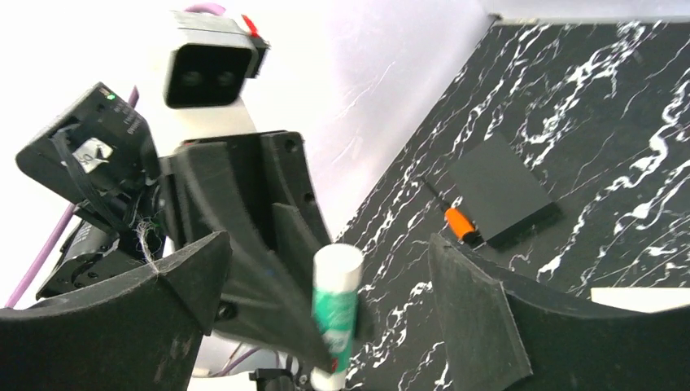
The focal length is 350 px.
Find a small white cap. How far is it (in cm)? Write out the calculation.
Location: (338, 258)
Endpoints: (338, 243), (338, 292)
Apparent size = 292 − 243 = 49 px
Actual size ≈ 2.1 cm
Distance from the camera = focal length × actual size ÷ apparent size = 350 × 2.1 ÷ 49 = 15.0 cm
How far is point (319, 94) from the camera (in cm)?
66.7
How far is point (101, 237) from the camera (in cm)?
25.4
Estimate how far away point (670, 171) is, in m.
0.386
